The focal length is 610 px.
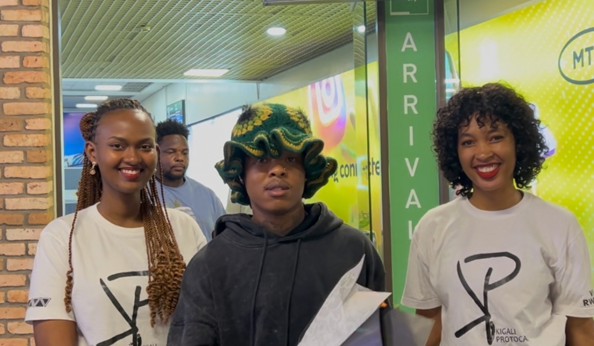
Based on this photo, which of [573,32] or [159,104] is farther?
[159,104]

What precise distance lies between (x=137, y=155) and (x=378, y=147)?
6.77 ft

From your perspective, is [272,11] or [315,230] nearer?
[315,230]

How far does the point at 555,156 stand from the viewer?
3.42 meters

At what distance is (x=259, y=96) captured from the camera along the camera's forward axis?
752cm

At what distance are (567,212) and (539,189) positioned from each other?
6.34ft

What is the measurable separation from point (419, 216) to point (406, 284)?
171cm

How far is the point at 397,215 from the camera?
353 cm

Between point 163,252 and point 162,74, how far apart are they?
18.4 feet

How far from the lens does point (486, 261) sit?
5.56 feet

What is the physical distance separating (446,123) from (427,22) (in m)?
1.79

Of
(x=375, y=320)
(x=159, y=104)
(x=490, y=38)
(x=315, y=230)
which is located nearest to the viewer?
(x=375, y=320)

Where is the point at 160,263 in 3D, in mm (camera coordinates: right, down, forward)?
(-371, 247, 1657)

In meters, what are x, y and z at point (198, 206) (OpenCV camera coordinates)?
(-0.59, 0.20, 3.66)

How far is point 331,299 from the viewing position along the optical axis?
114 cm

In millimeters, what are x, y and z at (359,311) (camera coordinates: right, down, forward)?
(114, 252, 1107)

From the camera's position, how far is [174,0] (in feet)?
14.0

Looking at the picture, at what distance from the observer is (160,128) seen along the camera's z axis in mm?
3936

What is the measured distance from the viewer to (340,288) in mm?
1146

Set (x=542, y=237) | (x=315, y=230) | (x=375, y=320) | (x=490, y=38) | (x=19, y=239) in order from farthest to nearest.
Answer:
1. (x=490, y=38)
2. (x=19, y=239)
3. (x=542, y=237)
4. (x=315, y=230)
5. (x=375, y=320)

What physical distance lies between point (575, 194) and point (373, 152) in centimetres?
113

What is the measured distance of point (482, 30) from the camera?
3961 mm

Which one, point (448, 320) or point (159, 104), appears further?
point (159, 104)
